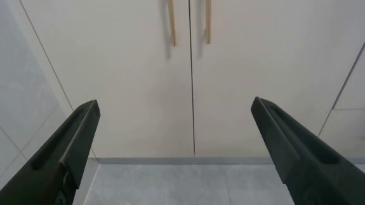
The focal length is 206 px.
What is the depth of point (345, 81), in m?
0.564
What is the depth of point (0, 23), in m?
0.478
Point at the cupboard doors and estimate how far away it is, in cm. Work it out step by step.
Location: (244, 81)
Opposite edges: (193, 77), (347, 77)
Size in pixels = 347 − 193 = 154 px
Real size ≈ 42.3 cm
Depth = focal length × real size / size in pixels = 206 × 42.3 / 154 = 56.6 cm
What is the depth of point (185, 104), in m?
0.653
